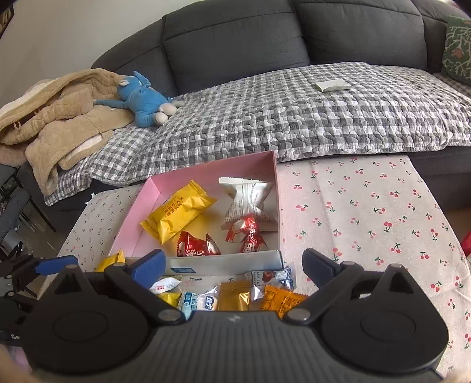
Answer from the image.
Of the yellow packet near column 174, row 214 and the box near column 134, row 241, which object has the smaller physical size?
=> The yellow packet.
in this photo, which way does the yellow packet near column 174, row 214 have to slide to end up at the white packet near column 249, row 194: right or left?
=> Right.
In the photo, is the box near column 134, row 241 further right or further left than the white packet near column 249, row 194?
=> Left.
